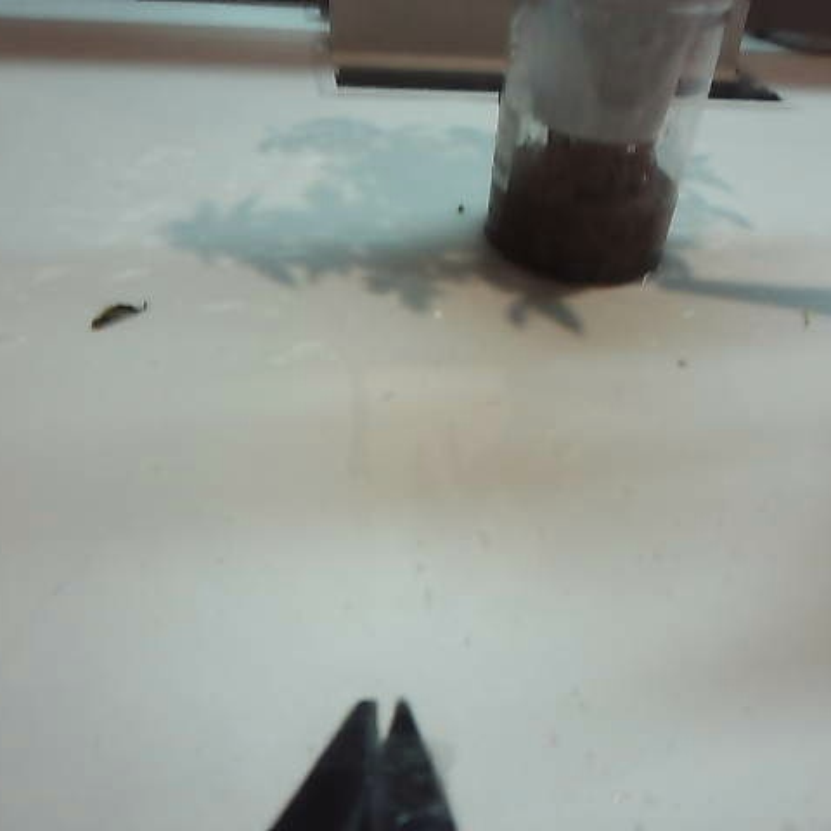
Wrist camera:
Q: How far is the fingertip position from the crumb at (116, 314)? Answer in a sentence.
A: I'd put it at 308 mm.
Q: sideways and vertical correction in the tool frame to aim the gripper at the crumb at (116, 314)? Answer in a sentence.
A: Go 147 mm to the left and 52 mm down.
